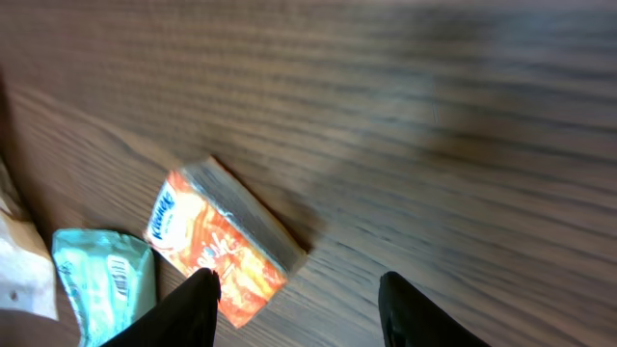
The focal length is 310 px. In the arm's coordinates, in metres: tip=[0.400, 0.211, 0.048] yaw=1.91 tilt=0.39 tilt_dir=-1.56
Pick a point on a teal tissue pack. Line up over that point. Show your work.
Teal tissue pack: at (103, 259)
Spot straight below the gripper: (350, 214)
Error right in the picture ~ -0.151 m
Error up in the picture ~ -0.050 m
Picture right, in the arm's axes = (cos(yaw), sin(yaw)) = (cos(1.91), sin(1.91)) = (-0.333, 0.943)
Picture up, in the arm's axes = (-sin(yaw), cos(yaw)) = (-0.943, -0.333)
Move = error right * picture right + error up * picture up = -0.151 * (-0.333, 0.943) + (-0.050) * (-0.943, -0.333) = (0.097, -0.126) m
Target = tip + move = (0.400, 0.211) + (0.097, -0.126) = (0.497, 0.085) m
Distance to move = sqrt(0.097**2 + (-0.126)**2) = 0.159 m
Lined up already (within 0.02 m)? 0.159 >= 0.02, so no
